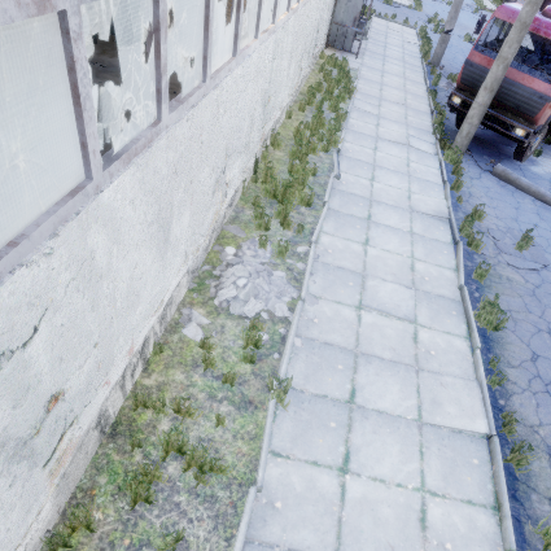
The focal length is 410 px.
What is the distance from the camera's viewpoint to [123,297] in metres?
4.33

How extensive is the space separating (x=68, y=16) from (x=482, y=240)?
30.1 feet

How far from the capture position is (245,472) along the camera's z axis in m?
4.55

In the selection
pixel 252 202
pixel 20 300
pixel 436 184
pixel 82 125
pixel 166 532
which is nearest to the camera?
pixel 20 300

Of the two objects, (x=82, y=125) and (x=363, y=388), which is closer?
(x=82, y=125)

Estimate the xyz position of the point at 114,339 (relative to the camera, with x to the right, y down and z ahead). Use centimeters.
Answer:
(-161, 68, 434)

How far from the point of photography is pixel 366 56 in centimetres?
2074

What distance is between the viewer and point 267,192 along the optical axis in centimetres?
920

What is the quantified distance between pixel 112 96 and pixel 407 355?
9669 mm

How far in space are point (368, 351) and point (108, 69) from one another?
36.1ft

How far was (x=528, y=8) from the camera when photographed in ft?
35.9

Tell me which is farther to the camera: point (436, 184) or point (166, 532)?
point (436, 184)

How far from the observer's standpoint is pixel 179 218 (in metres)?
5.49

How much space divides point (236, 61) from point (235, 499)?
19.3 feet

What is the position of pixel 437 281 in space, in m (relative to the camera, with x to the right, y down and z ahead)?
(3.25, 0.16, 8.04)

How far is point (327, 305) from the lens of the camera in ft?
22.9

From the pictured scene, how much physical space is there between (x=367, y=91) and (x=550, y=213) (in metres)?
8.40

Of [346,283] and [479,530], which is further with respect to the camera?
[346,283]

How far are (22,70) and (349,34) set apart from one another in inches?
547

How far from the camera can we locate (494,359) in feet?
21.7

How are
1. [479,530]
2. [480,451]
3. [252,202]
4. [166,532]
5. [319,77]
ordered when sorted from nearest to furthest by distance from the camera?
[166,532], [479,530], [480,451], [252,202], [319,77]

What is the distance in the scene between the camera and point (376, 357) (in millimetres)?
6239

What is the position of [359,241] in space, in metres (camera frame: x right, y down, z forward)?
(1.78, -0.65, 8.63)
